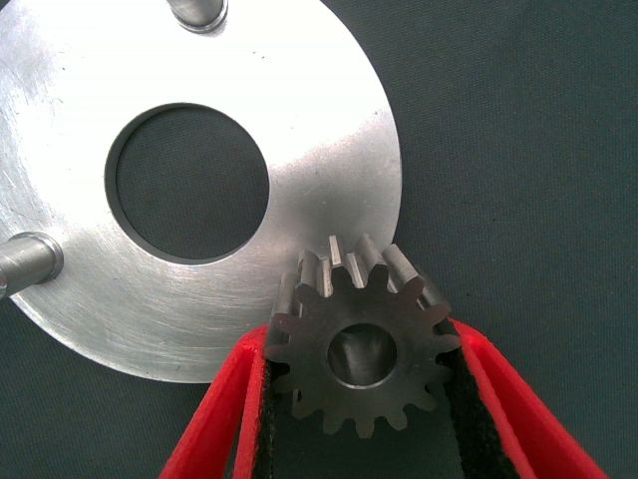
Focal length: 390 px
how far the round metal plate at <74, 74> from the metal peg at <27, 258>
roughly 2.2 inches

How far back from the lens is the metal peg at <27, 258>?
roughly 4.3 inches

